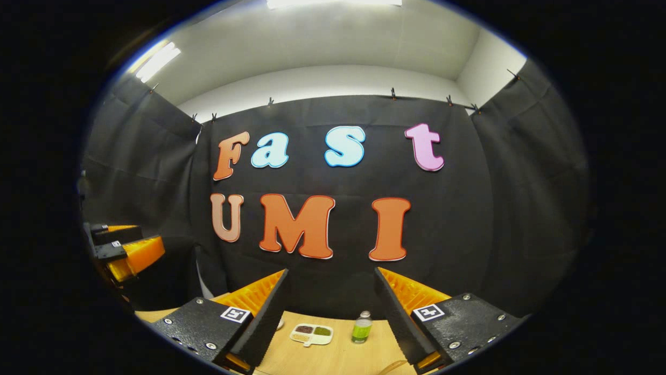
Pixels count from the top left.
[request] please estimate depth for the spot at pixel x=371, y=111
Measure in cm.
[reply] approximately 78.6 cm
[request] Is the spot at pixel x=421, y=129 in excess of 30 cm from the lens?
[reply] yes
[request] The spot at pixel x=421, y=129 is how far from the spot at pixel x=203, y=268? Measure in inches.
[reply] approximately 57.1 in
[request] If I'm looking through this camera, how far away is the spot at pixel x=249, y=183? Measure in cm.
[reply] approximately 79.5 cm
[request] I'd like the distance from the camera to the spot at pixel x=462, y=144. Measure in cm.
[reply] approximately 66.5 cm
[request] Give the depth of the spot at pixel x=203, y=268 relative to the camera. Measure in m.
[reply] approximately 0.674 m
